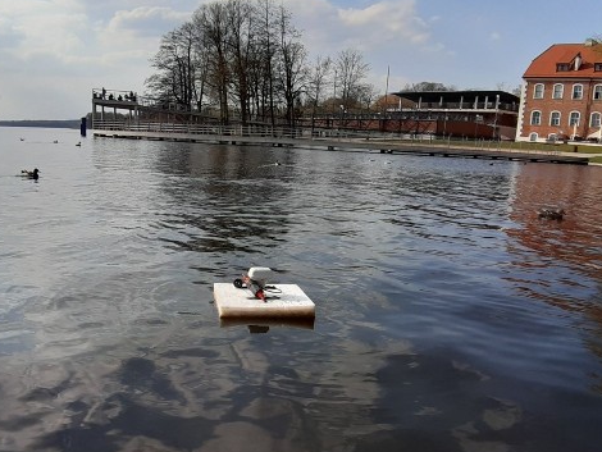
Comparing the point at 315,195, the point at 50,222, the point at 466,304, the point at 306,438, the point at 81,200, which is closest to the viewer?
the point at 306,438

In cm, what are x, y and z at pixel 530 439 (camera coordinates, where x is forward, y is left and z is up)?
(585, -214, -199)

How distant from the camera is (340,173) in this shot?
43.2 meters

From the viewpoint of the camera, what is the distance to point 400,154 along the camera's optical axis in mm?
78174

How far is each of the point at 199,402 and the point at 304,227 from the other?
1229cm

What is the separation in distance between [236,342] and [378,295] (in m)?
3.52

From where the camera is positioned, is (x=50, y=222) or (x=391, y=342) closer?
(x=391, y=342)

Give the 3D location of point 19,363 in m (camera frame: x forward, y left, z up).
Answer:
(7.17, 3.25, -1.59)

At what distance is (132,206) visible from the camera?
21.8 m

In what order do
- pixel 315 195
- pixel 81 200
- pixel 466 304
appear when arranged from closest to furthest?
pixel 466 304 → pixel 81 200 → pixel 315 195

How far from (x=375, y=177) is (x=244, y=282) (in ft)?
105

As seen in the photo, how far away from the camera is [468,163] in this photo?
63901mm

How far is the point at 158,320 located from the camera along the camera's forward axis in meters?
8.91

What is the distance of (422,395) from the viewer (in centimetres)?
671

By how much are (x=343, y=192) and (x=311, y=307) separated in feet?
69.8

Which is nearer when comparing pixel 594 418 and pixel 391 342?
pixel 594 418

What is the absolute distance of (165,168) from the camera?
134ft

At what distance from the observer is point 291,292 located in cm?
968

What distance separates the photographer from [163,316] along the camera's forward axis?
910 cm

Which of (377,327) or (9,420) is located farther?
(377,327)

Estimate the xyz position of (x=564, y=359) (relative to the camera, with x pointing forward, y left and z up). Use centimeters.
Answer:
(799, -330, -168)

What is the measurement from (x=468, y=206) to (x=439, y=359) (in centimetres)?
1885

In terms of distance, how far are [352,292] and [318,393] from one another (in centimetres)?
443
